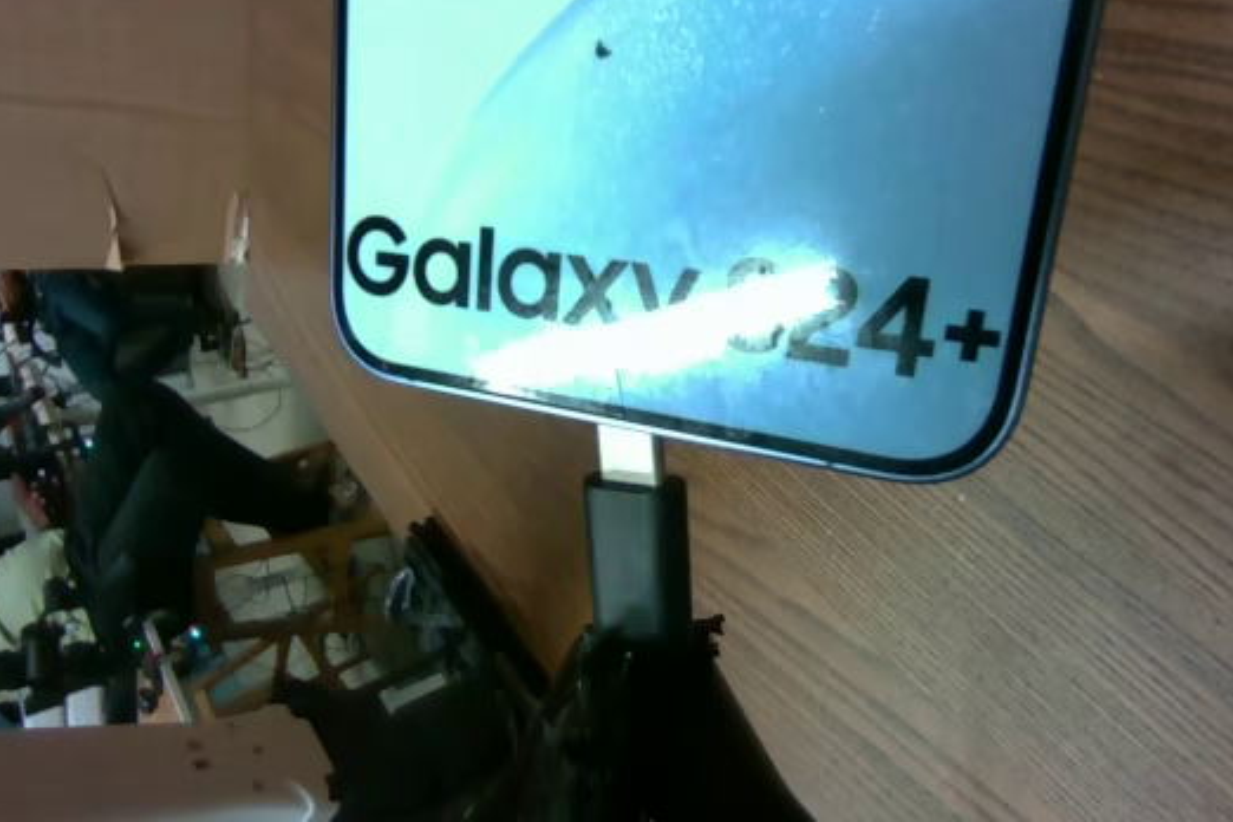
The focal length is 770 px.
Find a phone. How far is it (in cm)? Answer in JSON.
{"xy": [702, 175], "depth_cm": 7.2}
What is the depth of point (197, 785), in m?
0.314
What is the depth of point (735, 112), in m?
0.070
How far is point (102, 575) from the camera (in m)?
1.478
